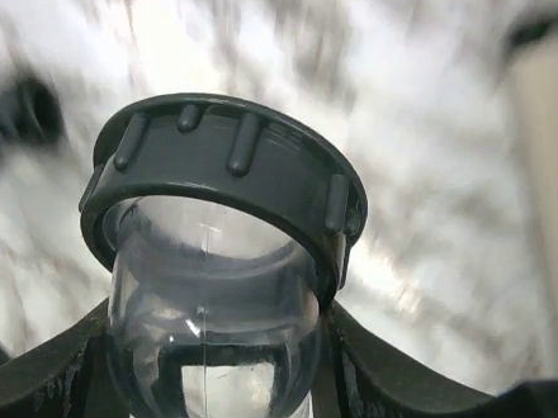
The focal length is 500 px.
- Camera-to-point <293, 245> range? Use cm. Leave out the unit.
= 10.6
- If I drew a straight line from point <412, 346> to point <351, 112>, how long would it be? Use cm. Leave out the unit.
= 22.0
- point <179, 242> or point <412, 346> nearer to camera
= point <179, 242>
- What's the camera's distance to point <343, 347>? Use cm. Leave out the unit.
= 9.4
